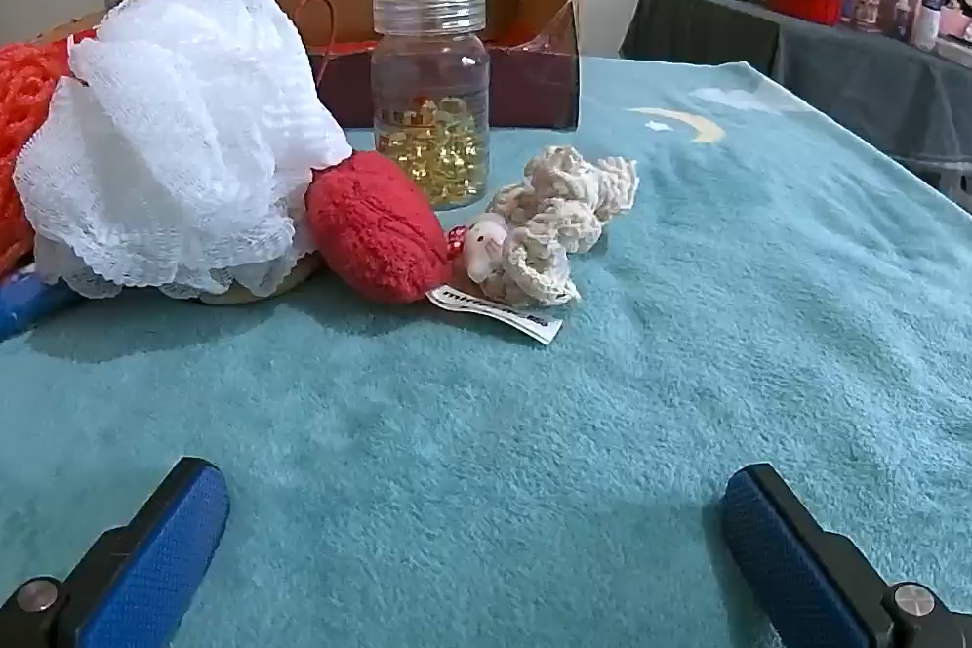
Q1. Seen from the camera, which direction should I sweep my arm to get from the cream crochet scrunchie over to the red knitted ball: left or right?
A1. Left.

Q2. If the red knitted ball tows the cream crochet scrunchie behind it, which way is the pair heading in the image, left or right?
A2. Left.

